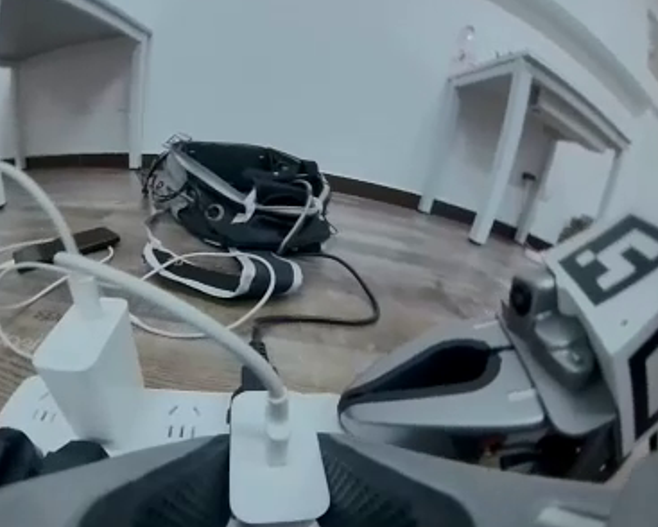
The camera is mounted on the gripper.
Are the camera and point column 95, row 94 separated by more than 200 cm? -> no
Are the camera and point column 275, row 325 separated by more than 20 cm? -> yes
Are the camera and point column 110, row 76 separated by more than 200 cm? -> no
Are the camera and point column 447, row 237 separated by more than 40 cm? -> yes
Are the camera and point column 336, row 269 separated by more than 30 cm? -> yes
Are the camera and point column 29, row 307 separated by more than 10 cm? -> yes
